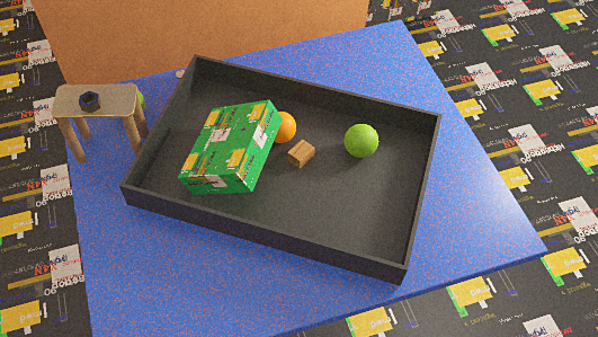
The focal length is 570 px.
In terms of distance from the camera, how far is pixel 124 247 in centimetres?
116.5

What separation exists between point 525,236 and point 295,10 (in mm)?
932

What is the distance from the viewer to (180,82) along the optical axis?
132.8 cm

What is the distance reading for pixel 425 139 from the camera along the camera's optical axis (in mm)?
1347

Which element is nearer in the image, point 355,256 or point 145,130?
point 355,256

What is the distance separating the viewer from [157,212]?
1.209 m

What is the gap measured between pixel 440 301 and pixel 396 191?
0.932m

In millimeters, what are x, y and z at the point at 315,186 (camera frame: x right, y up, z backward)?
(37, -40, -1262)

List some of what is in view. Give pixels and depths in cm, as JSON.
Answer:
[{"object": "block", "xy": [301, 153], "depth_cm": 127.6}, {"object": "box", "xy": [231, 149], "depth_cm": 117.4}, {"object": "nut", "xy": [87, 98], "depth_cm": 116.3}]

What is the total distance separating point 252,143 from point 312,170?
182mm

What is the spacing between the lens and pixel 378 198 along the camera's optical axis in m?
1.250

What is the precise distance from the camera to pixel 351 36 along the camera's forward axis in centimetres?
154.0

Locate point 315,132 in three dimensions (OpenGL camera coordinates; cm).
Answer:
(3.9, 8.4, -134.9)

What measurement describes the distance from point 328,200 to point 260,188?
15.0cm

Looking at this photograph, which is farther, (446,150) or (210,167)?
(446,150)

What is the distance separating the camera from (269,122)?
4.005 feet

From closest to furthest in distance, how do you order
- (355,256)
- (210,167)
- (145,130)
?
(355,256), (210,167), (145,130)

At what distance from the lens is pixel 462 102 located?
8.468 feet
